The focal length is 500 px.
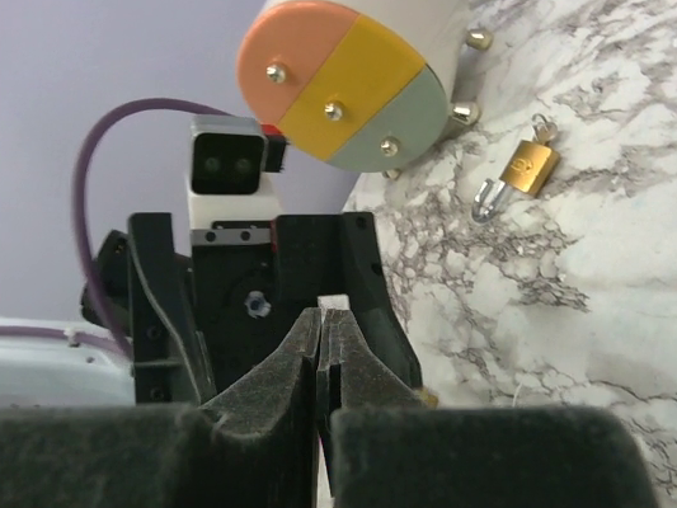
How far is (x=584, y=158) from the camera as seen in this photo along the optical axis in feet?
1.23

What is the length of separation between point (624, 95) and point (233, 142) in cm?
29.0

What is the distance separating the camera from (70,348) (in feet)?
1.27

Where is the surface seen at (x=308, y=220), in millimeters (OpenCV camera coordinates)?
(-18, -20, 301)

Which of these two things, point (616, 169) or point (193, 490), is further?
point (616, 169)

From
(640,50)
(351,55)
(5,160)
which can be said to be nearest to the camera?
(640,50)

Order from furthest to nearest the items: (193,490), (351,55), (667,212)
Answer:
(351,55) > (667,212) > (193,490)

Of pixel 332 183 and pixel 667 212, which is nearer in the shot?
pixel 667 212

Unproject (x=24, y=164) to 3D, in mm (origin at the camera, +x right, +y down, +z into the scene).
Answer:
(-453, -129, 724)

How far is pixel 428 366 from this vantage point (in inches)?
17.16

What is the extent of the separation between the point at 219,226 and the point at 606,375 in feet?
0.79

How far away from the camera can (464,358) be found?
39.9 cm

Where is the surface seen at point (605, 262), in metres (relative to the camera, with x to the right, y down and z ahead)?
(0.172, 0.005, 0.317)

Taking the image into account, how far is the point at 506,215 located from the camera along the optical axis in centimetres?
43.1

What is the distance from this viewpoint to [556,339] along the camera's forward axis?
1.064 ft

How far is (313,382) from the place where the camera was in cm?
9.1

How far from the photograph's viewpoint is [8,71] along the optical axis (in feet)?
2.27

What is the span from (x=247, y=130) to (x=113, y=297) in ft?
0.47

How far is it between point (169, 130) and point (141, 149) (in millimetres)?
51

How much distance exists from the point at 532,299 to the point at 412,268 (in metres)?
0.19

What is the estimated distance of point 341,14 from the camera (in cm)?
46.3

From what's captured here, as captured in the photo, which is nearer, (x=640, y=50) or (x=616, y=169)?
(x=616, y=169)

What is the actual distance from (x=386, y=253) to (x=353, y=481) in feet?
1.90
